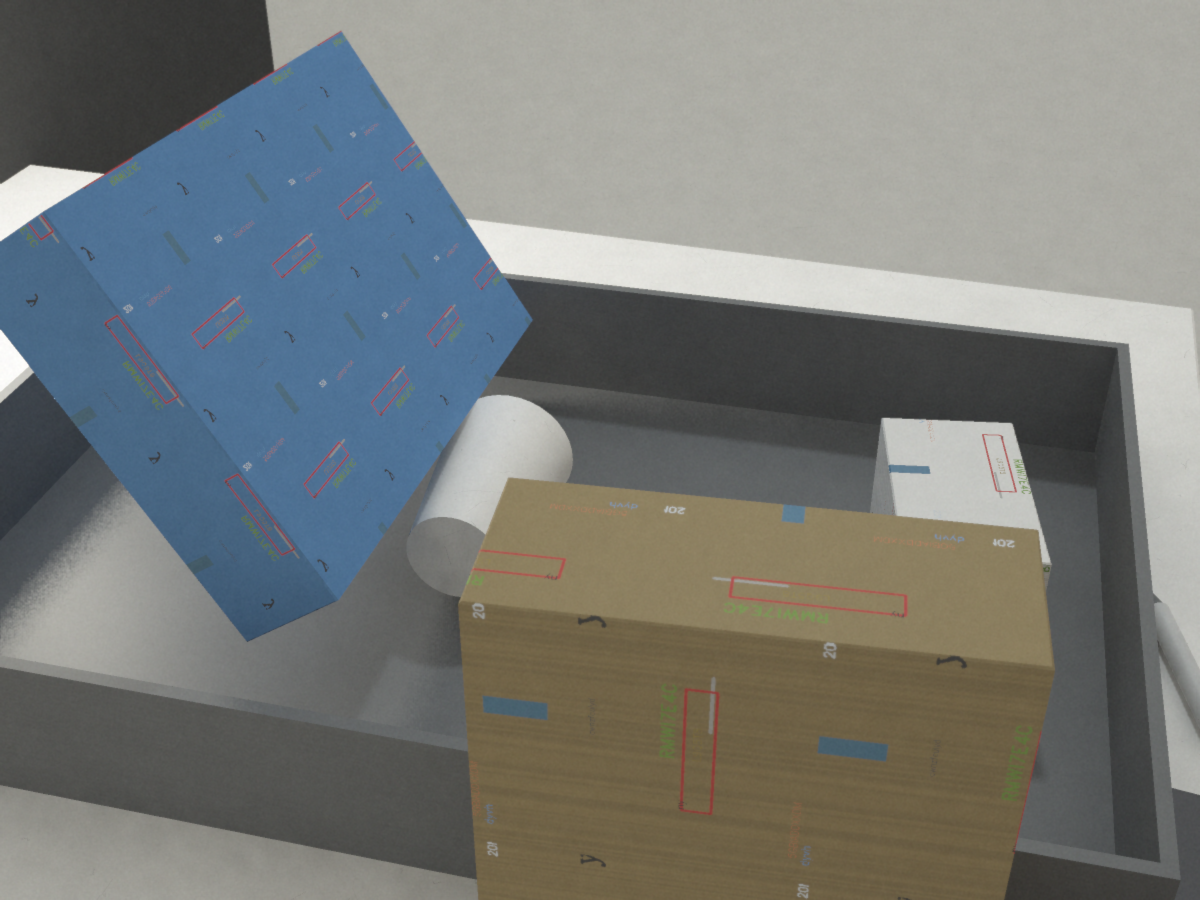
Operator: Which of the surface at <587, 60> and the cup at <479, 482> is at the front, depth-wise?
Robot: the cup at <479, 482>
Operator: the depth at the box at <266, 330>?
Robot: 0.682 meters
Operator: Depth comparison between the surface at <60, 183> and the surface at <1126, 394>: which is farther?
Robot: the surface at <60, 183>
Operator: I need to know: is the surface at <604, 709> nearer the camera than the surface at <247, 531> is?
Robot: yes
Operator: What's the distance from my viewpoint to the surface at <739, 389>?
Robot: 0.932 meters
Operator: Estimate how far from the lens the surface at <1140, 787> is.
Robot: 0.602 meters
